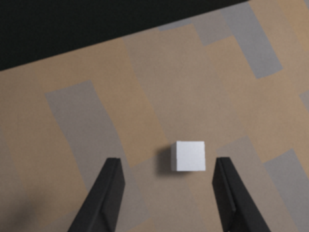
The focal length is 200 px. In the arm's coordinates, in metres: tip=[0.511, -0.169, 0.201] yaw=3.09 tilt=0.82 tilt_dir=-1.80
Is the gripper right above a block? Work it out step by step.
Block: pixel (188, 156)
Going straight down, the gripper lands at: (151, 169)
Offset right in the picture: about 0.033 m
Offset up in the picture: about 0.012 m
Picture right, in the arm's axes = (cos(yaw), sin(yaw)) = (cos(3.09), sin(3.09)) = (-0.999, 0.052)
Picture up, in the arm's axes = (-sin(yaw), cos(yaw)) = (-0.052, -0.999)
Move = offset right * picture right + offset up * picture up = 0.033 * (-0.999, 0.052) + 0.012 * (-0.052, -0.999) = (-0.034, -0.010) m
New position = tip + move = (0.511, -0.169) + (-0.034, -0.010) = (0.477, -0.179) m
Distance to move = sqrt((-0.034)^2 + (-0.010)^2) = 0.035 m
Lined up (within 0.02 m)? 0.035 >= 0.02, so no
